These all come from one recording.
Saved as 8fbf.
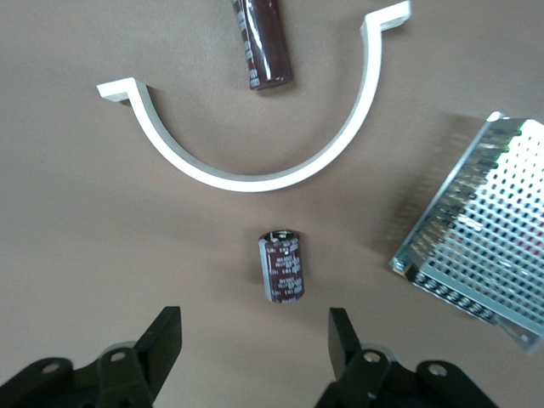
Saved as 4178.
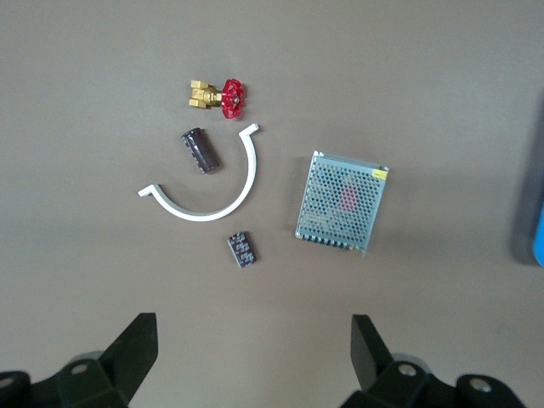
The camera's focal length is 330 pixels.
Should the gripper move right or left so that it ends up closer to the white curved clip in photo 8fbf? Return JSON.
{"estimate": "right"}
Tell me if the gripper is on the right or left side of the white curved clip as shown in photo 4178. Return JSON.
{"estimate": "right"}
